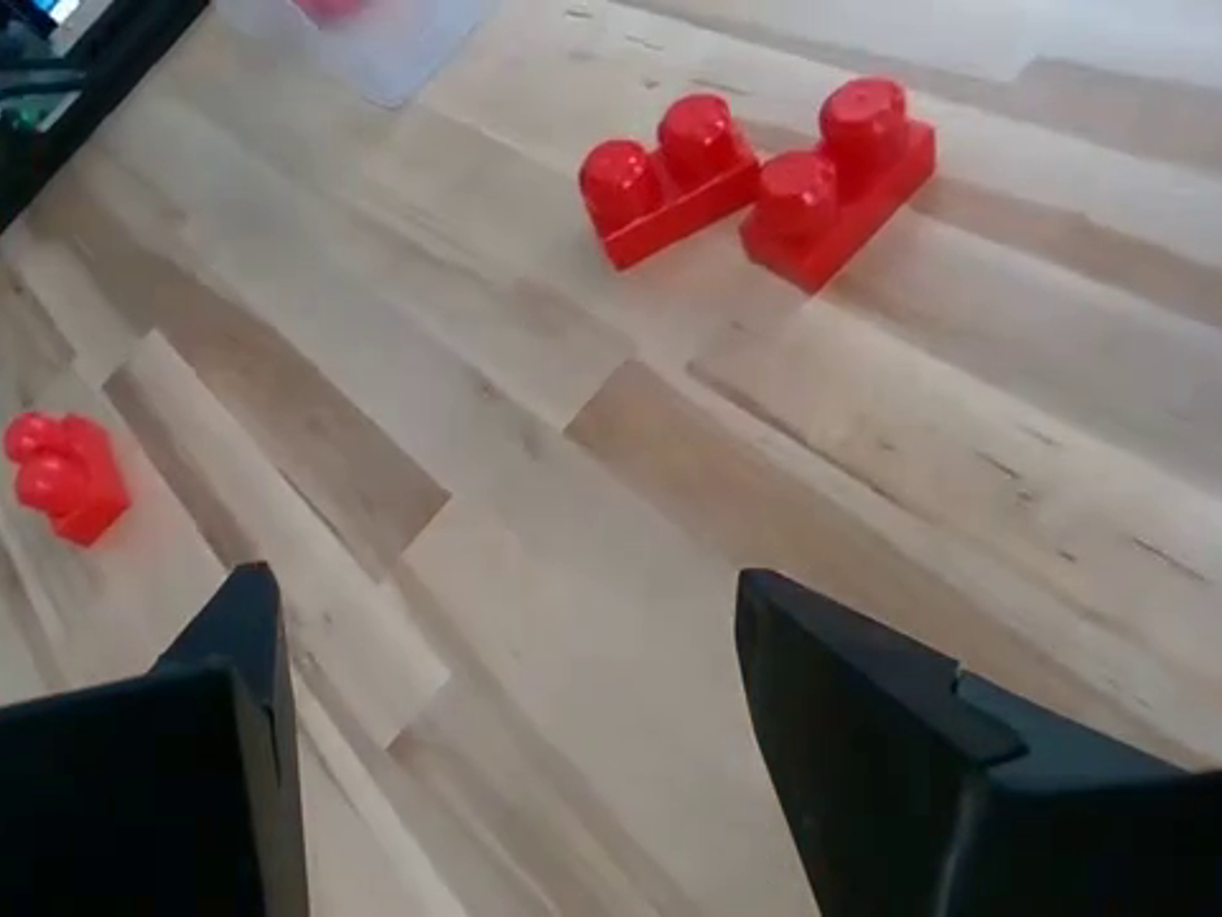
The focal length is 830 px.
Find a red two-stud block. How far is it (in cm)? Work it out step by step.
Position in the image: (67, 485)
Edges: (44, 417), (90, 544)
Size in the image = sqrt((90 - 44)^2 + (544 - 417)^2) = 135 px
Real size ≈ 6.3 cm
Distance from the camera = focal length * real size / size in the image = 830 * 6.3 / 135 = 38.7 cm
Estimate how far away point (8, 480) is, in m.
0.440
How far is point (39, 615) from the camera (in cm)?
38.5
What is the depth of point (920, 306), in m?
0.264
